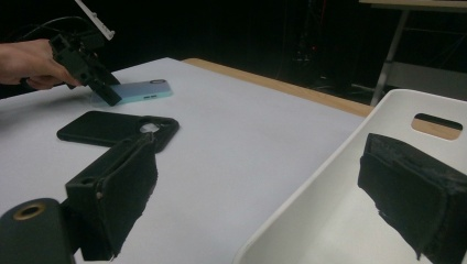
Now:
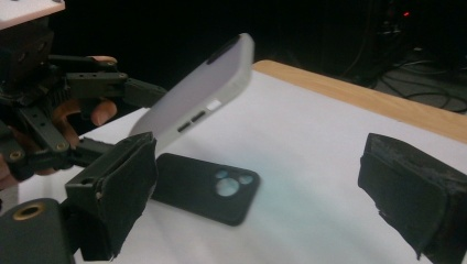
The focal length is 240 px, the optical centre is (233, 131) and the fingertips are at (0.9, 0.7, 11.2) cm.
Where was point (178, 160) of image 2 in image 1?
[105, 114]
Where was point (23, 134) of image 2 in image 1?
out of view
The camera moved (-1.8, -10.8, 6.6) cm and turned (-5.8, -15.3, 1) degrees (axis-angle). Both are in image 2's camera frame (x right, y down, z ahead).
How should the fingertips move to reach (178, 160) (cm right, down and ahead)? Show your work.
Same point in image 1: (105, 114)
Lens distortion: small
Corrected for the turn = (105, 114) rotated by (5.8, 15.3, -1) degrees = (177, 94)
Disparity in y = 94 - 160 = -66 px
Pixels from centre = 94 - 131 = -37 px
Depth = (focal length * move down - pixels from centre * move ahead) / disparity = (240 * (-10.8) - (-37) * 6.6) / (-66) = (-2592 - (-244.2)) / (-66) = -2347.8 / (-66) = 35.6 cm
Right of the camera ≈ -8.0 cm
Down from the camera ≈ 4.2 cm
Offset = (right, down, depth) - fingertips = (-8.0, 4.2, 35.6) - (0.9, 0.7, 11.2) = (-8.9, 3.5, 24.4) cm
Would the fingertips close on that exact spot? no
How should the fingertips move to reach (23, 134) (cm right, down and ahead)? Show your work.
Same point in image 1: out of view, so can't triangulate
Depth by eye ≈ 16.3 cm
Right of the camera = (x - centre x) * depth / focal length = (23 - 233) * 16.3 / 240 = -14.3 cm
Down from the camera = (y - centre y) * depth / focal length = (134 - 131) * 16.3 / 240 = 0.2 cm
Offset = (right, down, depth) - fingertips = (-14.3, 0.2, 16.3) - (0.9, 0.7, 11.2) = (-15.2, -0.5, 5.1) cm
Would the fingertips close on that exact spot? no
